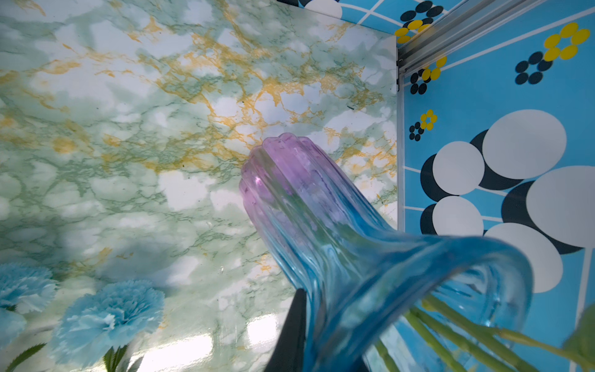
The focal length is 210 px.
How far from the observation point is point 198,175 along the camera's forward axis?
0.782 feet

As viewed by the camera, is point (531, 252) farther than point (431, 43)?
No

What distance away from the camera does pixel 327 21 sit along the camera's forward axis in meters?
0.297

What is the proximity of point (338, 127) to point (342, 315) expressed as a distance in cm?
26.1

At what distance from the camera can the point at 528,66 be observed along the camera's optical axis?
254mm

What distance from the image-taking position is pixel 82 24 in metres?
0.197

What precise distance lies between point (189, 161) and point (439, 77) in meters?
0.404

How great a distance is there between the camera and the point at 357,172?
1.062 ft

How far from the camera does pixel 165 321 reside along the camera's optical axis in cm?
22.9

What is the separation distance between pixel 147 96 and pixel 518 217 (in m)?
0.459

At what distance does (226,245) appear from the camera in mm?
252

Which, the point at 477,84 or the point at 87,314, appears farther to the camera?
the point at 477,84

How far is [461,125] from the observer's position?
0.327 meters

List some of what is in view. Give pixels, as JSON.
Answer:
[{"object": "purple-and-blue glass vase", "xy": [290, 180]}]

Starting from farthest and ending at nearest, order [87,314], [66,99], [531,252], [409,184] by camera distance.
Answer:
[409,184] → [531,252] → [66,99] → [87,314]

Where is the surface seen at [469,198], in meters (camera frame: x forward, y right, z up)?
(0.318, 0.246, -0.024)

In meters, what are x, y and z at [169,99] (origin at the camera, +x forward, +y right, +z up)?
(0.225, -0.152, 0.084)

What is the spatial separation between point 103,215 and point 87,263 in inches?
1.74
